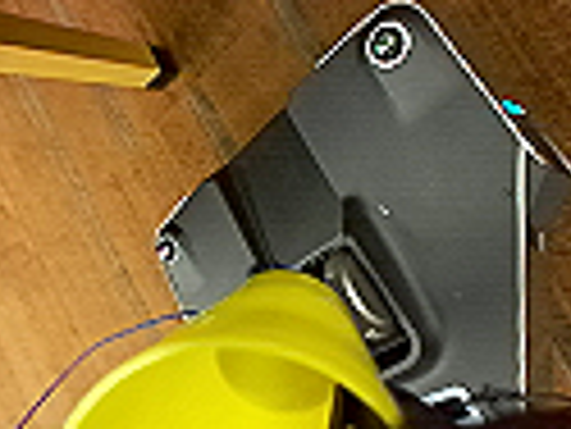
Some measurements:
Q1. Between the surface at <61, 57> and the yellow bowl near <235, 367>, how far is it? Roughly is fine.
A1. 86cm

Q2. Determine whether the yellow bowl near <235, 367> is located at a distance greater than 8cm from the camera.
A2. Yes.

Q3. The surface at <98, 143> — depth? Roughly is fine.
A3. Close to 129cm.

